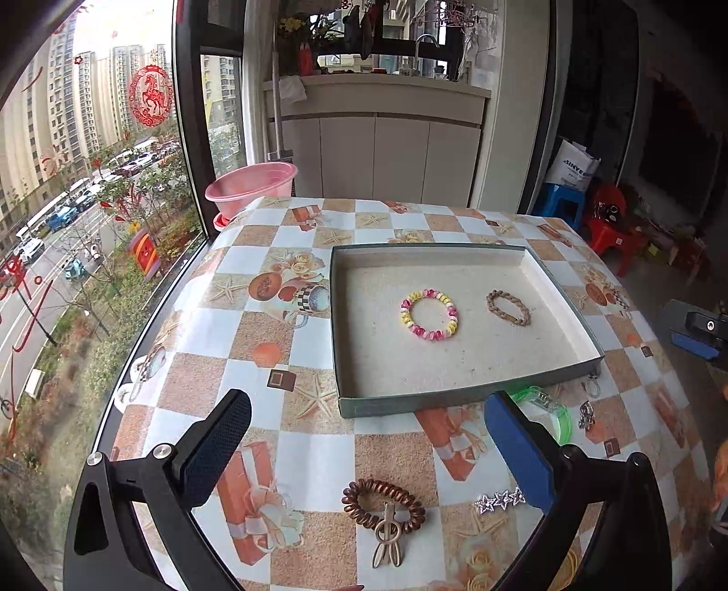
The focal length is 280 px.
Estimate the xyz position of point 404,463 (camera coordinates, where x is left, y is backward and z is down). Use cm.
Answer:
(-2.9, -19.5, 11.9)

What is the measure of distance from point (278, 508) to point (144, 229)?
3.144 ft

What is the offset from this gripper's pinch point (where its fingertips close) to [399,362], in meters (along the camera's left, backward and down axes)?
(-0.030, -0.130, 0.014)

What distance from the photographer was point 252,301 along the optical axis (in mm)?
304

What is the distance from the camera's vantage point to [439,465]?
0.632 feet

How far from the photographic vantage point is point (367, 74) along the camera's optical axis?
1.01m

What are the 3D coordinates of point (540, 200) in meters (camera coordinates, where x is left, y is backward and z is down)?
(-1.071, -1.397, -0.682)

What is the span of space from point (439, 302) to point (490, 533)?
0.25 meters

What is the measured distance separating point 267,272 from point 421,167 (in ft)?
4.47

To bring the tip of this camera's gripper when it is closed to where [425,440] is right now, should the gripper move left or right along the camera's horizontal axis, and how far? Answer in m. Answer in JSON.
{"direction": "right", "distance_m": 0.047}

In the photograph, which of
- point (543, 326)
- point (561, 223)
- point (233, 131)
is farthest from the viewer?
point (233, 131)

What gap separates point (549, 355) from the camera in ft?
0.87

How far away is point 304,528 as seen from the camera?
0.15 meters

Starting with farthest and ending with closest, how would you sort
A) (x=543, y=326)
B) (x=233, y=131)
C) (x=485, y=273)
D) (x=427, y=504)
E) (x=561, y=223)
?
(x=233, y=131)
(x=561, y=223)
(x=485, y=273)
(x=543, y=326)
(x=427, y=504)

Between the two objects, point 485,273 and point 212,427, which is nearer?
point 212,427

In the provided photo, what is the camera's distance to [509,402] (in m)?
0.09

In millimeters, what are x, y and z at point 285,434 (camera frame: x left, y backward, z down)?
(66, -205, 100)

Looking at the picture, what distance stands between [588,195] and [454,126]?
1.12 m

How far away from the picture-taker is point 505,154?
46.49 inches

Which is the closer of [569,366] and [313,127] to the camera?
[569,366]

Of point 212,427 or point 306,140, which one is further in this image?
point 306,140

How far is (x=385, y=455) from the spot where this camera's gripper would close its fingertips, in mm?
106

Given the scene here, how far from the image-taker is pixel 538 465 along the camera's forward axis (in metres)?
0.06

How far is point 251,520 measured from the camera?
15.0 cm

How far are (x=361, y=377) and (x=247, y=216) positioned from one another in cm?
37.0

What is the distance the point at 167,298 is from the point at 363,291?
911 millimetres

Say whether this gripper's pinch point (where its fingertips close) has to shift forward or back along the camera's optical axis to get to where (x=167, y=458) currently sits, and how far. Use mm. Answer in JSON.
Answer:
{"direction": "back", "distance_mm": 73}
